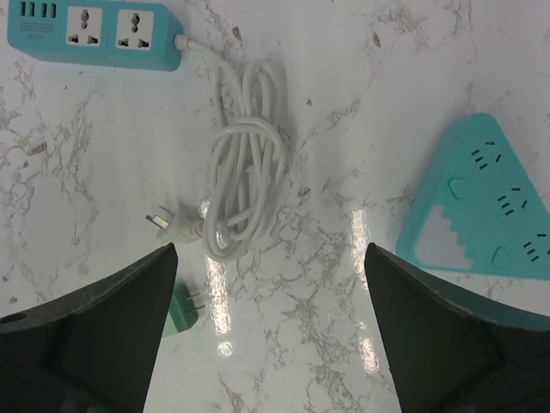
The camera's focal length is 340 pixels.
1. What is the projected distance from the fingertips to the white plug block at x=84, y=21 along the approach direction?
Approx. 25 centimeters
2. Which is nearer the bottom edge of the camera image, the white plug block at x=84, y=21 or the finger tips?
The finger tips
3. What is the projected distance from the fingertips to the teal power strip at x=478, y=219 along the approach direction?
Approx. 8 centimeters
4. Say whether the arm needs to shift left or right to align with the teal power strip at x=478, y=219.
Right
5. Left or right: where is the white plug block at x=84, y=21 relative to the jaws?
Left
